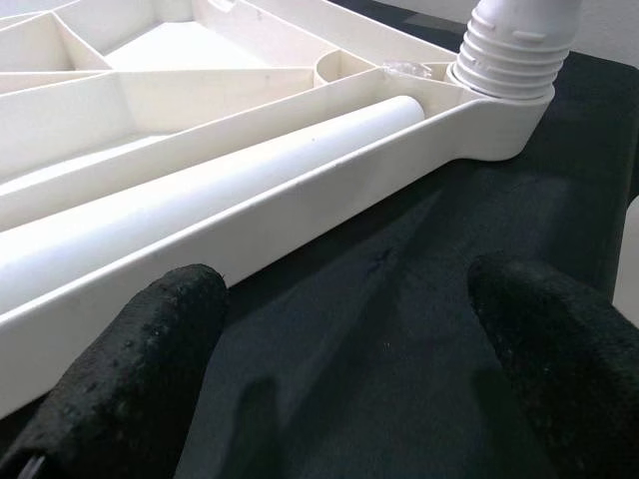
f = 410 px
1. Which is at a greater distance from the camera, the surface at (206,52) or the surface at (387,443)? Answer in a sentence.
The more distant is the surface at (206,52).
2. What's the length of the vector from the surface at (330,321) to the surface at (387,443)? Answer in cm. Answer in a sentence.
It comes to 5.1 centimetres.
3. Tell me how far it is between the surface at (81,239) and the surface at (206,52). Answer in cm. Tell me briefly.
About 25.1 centimetres apart.
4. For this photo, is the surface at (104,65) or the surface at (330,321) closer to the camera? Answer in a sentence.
The closer one is the surface at (330,321).
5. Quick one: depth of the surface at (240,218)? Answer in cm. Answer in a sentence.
It's roughly 14.6 centimetres from the lens.
